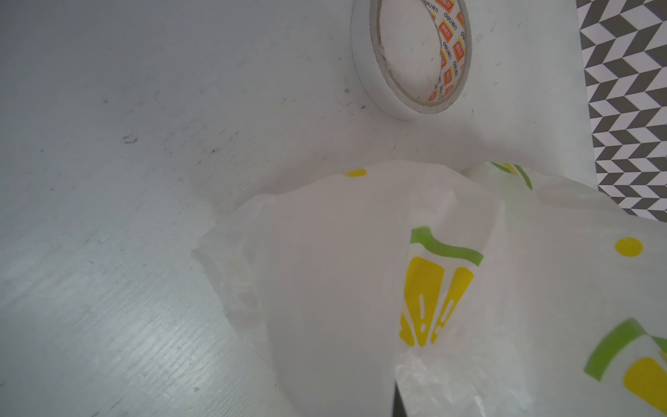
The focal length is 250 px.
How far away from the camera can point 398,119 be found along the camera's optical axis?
7.68 inches

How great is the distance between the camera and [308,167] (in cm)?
17.0

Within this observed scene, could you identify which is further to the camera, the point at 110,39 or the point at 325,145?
the point at 325,145

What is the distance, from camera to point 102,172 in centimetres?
13.2

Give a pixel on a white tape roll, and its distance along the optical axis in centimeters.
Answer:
(411,52), 19.4 centimeters

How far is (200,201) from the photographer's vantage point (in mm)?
148

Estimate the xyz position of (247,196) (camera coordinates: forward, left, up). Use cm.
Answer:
(15.7, 5.0, 0.6)

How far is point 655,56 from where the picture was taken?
264mm

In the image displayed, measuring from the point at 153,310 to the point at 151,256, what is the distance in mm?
28

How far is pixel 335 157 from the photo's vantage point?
17.7 cm

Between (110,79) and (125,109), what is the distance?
0.041ft

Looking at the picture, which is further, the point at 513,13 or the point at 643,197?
the point at 643,197

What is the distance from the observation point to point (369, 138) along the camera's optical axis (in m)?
0.187

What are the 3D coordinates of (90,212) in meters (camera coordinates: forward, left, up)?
(0.131, 0.112, -0.002)

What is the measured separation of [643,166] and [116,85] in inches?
23.85

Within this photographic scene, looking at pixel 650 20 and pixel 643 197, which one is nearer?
pixel 650 20

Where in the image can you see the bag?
(331, 269)

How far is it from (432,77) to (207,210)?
0.638 ft

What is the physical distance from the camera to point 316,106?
0.169 meters
